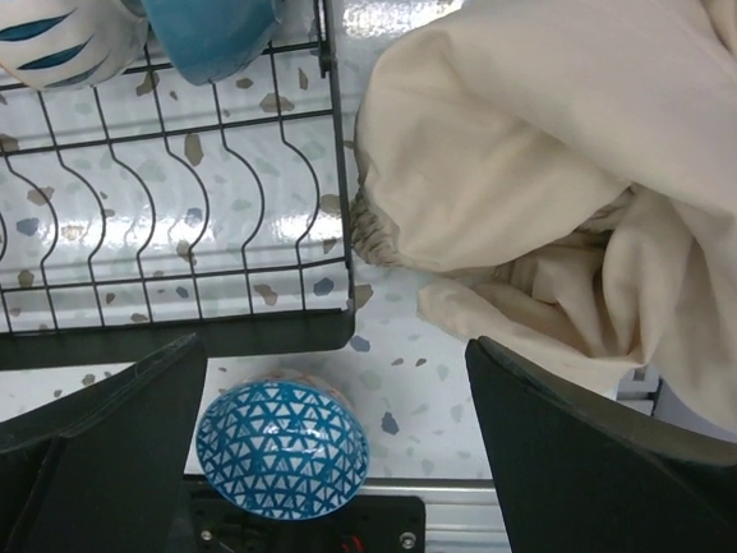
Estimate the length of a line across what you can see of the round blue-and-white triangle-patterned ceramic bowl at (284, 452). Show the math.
Real size: about 10.8 cm
Edge pixels: (260, 381), (306, 519)
Size in the image = sqrt((306 - 260)^2 + (519 - 381)^2) = 145 px
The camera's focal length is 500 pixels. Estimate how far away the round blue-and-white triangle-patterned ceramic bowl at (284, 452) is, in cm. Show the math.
Depth = focal length * real size / size in the image = 500 * 10.8 / 145 = 37.2 cm
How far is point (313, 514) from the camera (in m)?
0.37
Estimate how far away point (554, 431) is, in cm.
8.7
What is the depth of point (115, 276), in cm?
36.1
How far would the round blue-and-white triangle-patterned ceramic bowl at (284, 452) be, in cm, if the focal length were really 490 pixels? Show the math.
Depth = focal length * real size / size in the image = 490 * 10.8 / 145 = 36.5 cm
